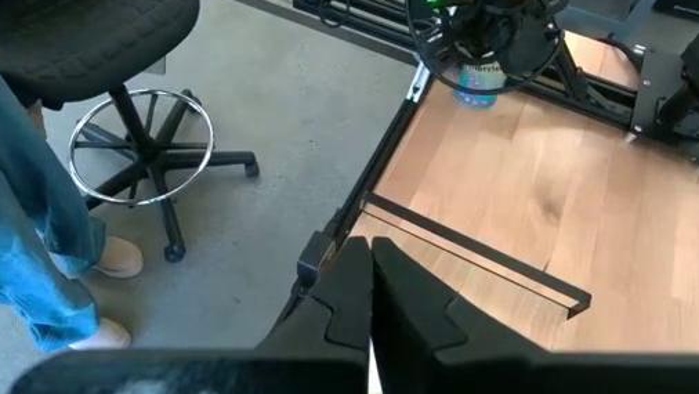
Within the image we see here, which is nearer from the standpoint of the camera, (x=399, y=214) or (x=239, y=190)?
(x=399, y=214)

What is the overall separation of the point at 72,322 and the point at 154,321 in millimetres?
256

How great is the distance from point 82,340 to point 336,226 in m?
0.91

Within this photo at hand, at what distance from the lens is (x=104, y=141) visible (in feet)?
4.50

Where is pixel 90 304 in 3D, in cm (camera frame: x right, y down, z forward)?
(-61.9, 25.8, 102.8)

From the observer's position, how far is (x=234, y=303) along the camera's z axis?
1.27 metres

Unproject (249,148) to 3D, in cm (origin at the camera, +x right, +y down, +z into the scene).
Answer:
(-35.2, -16.9, 154.5)

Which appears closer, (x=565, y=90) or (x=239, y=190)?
(x=565, y=90)

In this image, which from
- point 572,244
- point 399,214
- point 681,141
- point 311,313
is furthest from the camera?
point 681,141

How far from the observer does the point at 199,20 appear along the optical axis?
6.124ft

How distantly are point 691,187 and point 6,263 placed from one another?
42.16 inches

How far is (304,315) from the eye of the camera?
0.222 ft

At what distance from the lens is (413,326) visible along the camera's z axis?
68 mm

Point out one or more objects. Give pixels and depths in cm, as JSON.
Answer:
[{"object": "stool", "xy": [105, 24], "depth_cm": 86.1}]

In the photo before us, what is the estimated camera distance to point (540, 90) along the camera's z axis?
725 millimetres

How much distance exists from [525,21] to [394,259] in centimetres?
47.5

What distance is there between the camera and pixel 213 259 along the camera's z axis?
1330mm

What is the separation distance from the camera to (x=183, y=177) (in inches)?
57.00
